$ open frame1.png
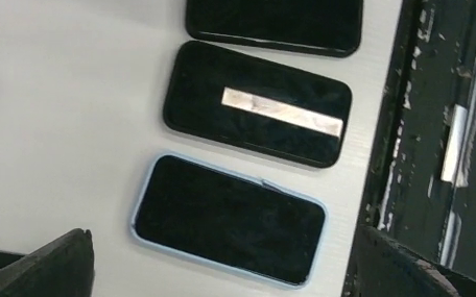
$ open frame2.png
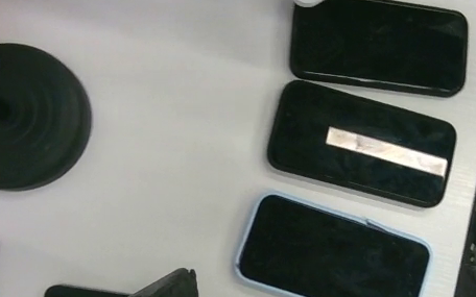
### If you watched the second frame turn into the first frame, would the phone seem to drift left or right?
Left.

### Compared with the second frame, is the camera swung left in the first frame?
No.

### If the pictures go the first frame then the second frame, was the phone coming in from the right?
No.

